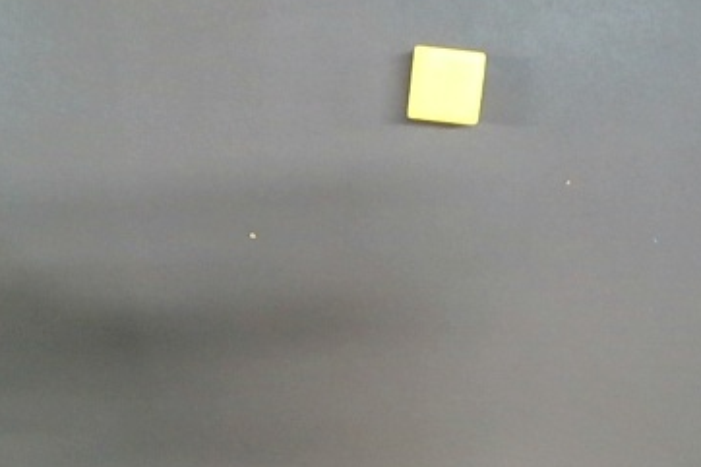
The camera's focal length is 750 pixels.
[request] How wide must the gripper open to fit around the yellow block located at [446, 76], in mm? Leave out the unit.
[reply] 48
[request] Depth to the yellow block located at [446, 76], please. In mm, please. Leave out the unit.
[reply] 517
